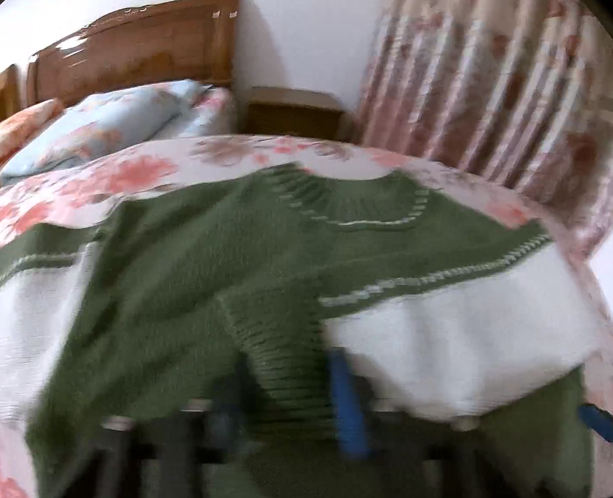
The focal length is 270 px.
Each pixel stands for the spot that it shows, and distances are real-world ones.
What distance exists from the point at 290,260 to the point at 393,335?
3.03 inches

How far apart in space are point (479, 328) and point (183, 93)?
1.243 m

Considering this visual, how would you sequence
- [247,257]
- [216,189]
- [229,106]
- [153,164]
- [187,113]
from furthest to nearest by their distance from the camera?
[229,106]
[187,113]
[153,164]
[216,189]
[247,257]

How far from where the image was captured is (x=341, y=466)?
0.087 meters

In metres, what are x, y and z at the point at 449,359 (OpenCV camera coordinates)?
(0.079, 0.058, 0.122)

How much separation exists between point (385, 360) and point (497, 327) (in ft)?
0.317

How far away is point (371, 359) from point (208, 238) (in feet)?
0.404

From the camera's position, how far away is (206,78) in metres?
1.198

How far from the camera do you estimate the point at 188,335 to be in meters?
0.122

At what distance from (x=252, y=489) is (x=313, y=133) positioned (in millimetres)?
1407

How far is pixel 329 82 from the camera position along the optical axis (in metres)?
1.388

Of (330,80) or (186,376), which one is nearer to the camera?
(186,376)

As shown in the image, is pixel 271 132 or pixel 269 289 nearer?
pixel 269 289

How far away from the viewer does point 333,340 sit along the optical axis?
12.5 centimetres

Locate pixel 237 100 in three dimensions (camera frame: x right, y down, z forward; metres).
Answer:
(-0.393, -0.909, 1.397)

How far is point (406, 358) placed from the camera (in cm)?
12.0

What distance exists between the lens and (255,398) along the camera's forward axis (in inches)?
3.94

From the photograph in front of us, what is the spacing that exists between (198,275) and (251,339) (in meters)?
0.056

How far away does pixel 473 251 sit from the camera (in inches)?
8.15

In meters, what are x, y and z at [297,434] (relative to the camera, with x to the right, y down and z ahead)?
(-0.003, 0.077, 0.093)

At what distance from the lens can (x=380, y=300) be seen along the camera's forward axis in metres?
0.147

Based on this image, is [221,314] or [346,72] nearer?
[221,314]

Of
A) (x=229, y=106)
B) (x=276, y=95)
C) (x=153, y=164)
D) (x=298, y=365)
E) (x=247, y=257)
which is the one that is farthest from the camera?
(x=276, y=95)
